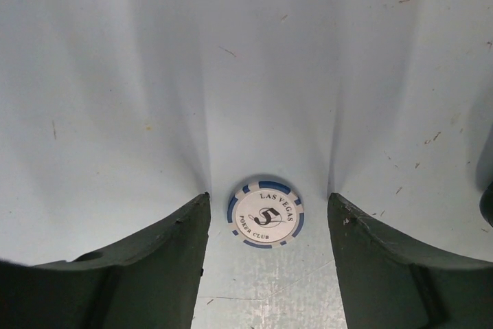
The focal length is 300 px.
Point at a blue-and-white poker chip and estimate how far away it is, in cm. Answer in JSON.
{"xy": [265, 205], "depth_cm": 15.1}
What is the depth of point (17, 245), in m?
0.164
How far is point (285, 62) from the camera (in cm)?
12.5
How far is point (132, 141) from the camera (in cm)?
14.0
